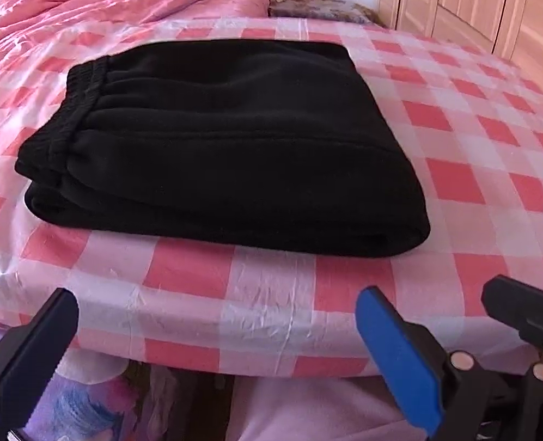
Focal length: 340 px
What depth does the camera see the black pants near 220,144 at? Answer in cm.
21.3 centimetres.
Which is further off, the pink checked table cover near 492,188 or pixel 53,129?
The pink checked table cover near 492,188.
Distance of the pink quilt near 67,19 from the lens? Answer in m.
0.766 metres.
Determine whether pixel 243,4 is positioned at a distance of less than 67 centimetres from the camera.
Nope.
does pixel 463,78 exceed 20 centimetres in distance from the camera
Yep.
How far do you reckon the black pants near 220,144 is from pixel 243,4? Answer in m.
1.198 metres.
